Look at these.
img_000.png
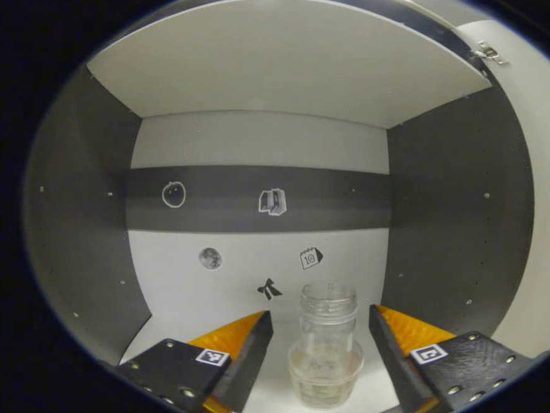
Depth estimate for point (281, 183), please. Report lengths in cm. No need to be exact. It's roughly 32 centimetres from the lens.
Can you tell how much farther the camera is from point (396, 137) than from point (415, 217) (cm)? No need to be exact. 4 centimetres.
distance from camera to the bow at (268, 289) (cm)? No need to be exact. Depth: 32 centimetres.
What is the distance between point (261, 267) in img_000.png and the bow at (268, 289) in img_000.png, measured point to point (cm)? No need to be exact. Straight line: 5 centimetres.
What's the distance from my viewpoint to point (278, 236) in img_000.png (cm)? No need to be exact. The depth is 32 centimetres.
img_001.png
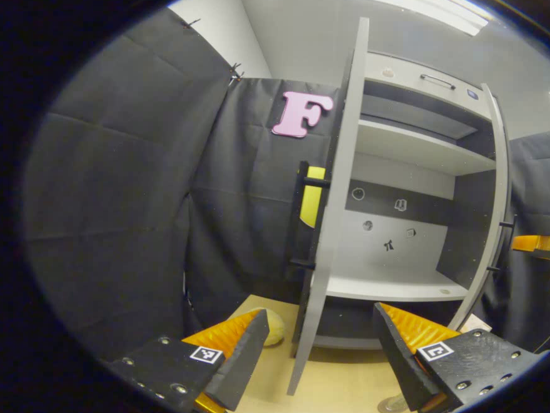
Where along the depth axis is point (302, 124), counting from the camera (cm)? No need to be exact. Point (302, 124) sits about 95 centimetres away.
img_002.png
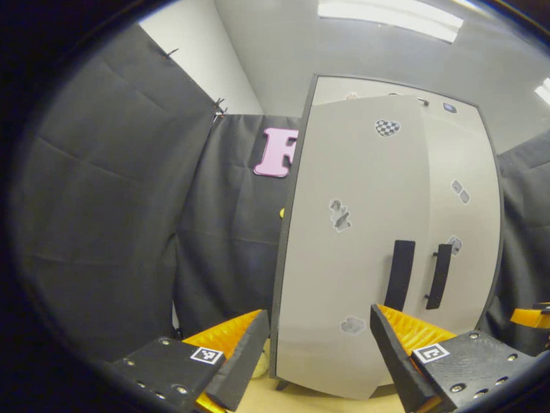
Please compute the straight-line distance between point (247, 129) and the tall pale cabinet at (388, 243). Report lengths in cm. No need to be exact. Looks like 106 centimetres.
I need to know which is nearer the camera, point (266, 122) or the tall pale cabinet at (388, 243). The tall pale cabinet at (388, 243) is nearer the lens.
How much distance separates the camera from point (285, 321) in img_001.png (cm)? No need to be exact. Maybe 77 centimetres.
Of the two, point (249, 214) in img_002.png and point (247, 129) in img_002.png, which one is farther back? That would be point (247, 129) in img_002.png.
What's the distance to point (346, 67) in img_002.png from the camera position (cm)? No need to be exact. Its depth is about 141 centimetres.
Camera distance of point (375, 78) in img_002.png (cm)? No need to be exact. 43 centimetres, roughly.
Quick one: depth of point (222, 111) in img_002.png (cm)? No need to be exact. It's roughly 119 centimetres from the lens.
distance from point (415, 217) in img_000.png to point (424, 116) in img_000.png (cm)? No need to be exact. Close to 21 centimetres.
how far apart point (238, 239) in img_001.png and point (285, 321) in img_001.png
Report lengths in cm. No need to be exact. Close to 48 centimetres.
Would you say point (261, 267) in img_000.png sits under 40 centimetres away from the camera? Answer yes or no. Yes.
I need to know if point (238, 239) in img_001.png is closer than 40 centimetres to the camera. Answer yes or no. No.
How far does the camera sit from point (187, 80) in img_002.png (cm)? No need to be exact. That's 84 centimetres.
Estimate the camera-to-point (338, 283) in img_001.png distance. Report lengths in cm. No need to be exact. Looks like 47 centimetres.
